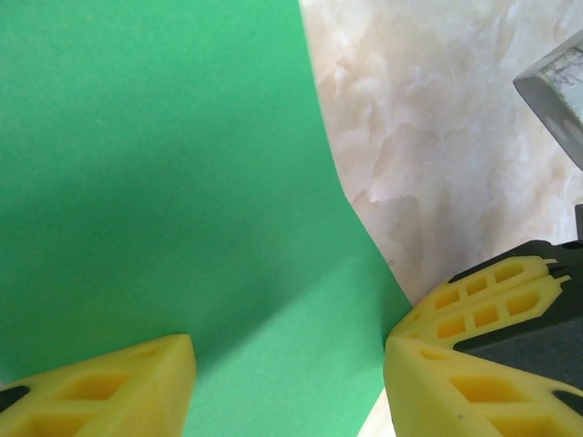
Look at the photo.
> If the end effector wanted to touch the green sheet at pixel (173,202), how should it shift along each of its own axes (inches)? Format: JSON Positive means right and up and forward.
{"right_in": -1.1, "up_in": 1.5, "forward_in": 0.5}
